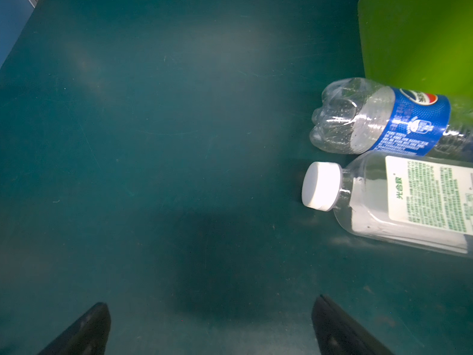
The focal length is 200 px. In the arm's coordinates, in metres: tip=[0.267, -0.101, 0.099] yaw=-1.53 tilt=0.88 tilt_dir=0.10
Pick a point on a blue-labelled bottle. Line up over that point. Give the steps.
Blue-labelled bottle: pixel (370, 116)
Where the gripper would land: (212, 295)
Error right in the image: about 0.133 m
Error up in the image: about 0.126 m
Image right, in the arm's axes = (cos(yaw), sin(yaw)) = (cos(-1.53), sin(-1.53)) = (0.041, -0.999)
Image up, in the arm's axes = (-sin(yaw), cos(yaw)) = (0.999, 0.041)
Move = error right * image right + error up * image up = 0.133 * (0.041, -0.999) + 0.126 * (0.999, 0.041) = (0.131, -0.128) m
Target = tip + move = (0.267, -0.101) + (0.131, -0.128) = (0.398, -0.229) m
Distance to move = sqrt(0.131^2 + (-0.128)^2) = 0.183 m
Lined up to begin with (within 0.02 m)? 0.183 >= 0.02, so no
